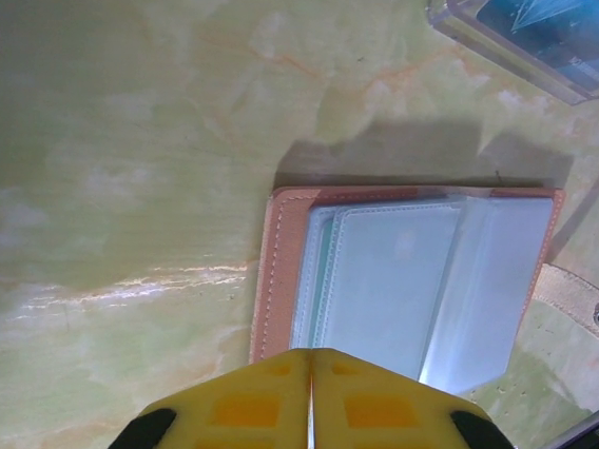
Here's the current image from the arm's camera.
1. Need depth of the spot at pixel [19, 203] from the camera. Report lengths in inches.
3.5 inches
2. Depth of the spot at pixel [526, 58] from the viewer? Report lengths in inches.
5.9 inches
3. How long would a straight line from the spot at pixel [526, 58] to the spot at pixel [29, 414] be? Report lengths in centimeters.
19.3 centimeters
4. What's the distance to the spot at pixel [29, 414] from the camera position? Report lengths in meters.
0.108 meters
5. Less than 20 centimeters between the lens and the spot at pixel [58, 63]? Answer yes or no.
yes
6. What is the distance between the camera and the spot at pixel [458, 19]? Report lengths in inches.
5.0 inches
